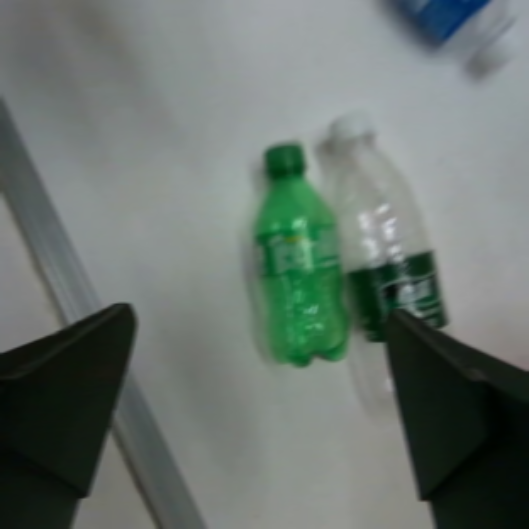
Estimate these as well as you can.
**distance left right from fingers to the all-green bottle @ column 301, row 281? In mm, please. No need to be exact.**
23 to the right

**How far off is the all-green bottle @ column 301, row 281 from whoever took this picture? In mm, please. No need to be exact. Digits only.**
304

